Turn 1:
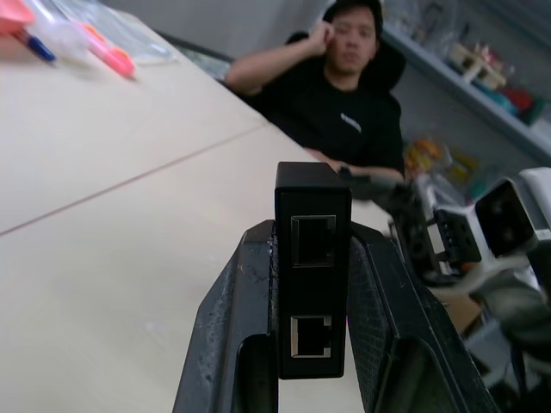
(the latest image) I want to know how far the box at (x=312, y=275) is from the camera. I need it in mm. It's 89 millimetres away.
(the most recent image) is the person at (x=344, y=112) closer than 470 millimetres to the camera no
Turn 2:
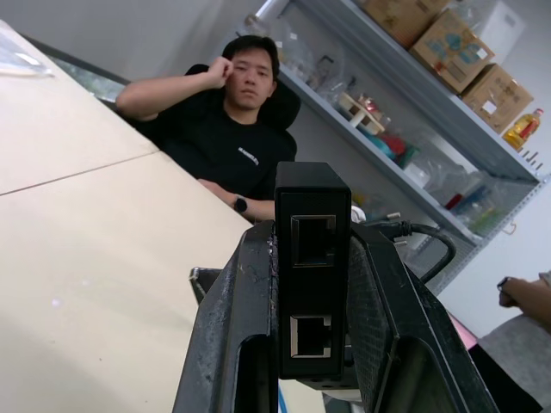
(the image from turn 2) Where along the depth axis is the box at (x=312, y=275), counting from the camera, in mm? Maybe 89 millimetres.
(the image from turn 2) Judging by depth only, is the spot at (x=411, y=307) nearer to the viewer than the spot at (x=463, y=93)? yes
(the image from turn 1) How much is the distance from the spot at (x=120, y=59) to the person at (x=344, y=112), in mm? Roughly 729 millimetres in a straight line.
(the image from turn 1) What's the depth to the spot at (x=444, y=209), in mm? The camera is 202 millimetres from the spot at (x=444, y=209).
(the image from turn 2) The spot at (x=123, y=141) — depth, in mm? Close to 595 millimetres.
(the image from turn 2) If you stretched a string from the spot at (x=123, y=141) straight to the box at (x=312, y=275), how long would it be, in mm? approx 591 millimetres
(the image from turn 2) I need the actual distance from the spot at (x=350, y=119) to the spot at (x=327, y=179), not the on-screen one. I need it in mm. Best guess: 1554 millimetres.
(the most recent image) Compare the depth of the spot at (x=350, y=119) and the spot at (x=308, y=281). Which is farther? Looks like the spot at (x=350, y=119).
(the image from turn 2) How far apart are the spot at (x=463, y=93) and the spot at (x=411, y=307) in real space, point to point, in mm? That's roughly 1712 millimetres.
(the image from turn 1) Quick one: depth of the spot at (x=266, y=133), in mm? The camera is 647 millimetres from the spot at (x=266, y=133).
